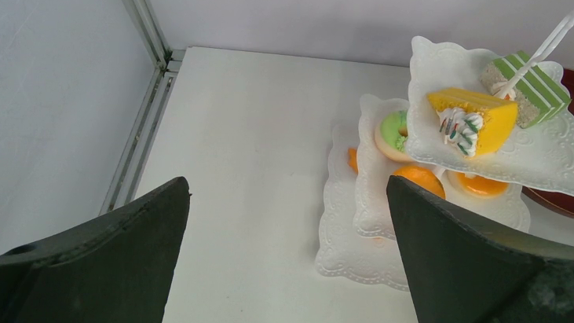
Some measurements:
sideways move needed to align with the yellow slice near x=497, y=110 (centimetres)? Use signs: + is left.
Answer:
-16
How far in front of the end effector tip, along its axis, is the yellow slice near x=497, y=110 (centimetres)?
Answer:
10
